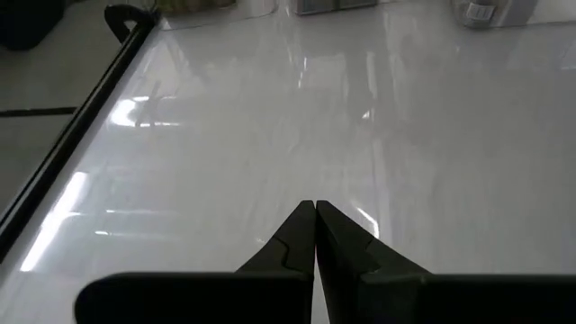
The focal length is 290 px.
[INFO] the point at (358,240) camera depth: 7.2 centimeters
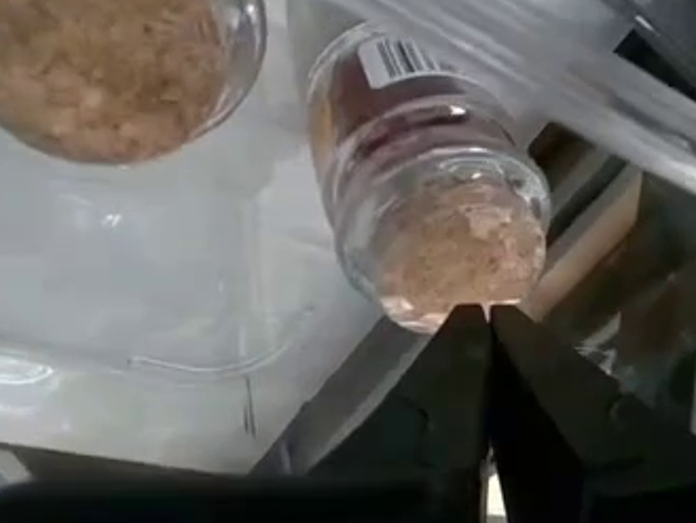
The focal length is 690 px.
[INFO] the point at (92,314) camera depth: 20.2 centimeters
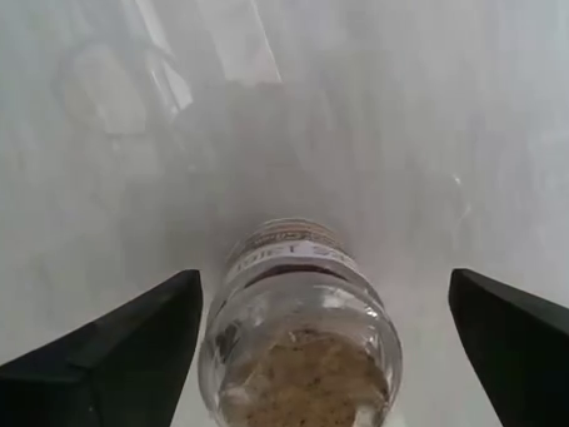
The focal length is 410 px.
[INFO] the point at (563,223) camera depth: 13.3 centimeters
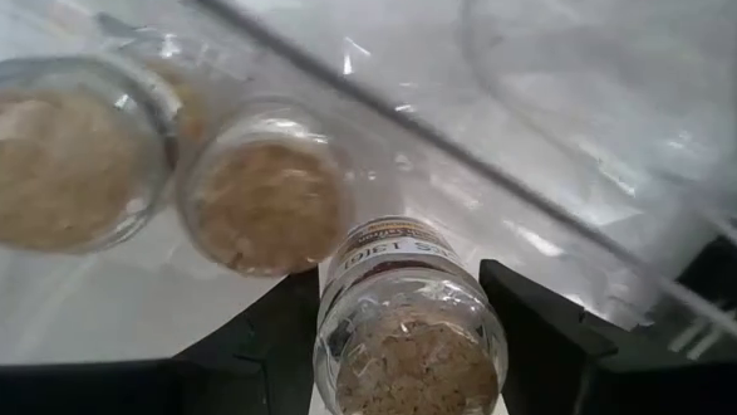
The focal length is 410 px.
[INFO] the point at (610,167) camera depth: 17.1 centimeters
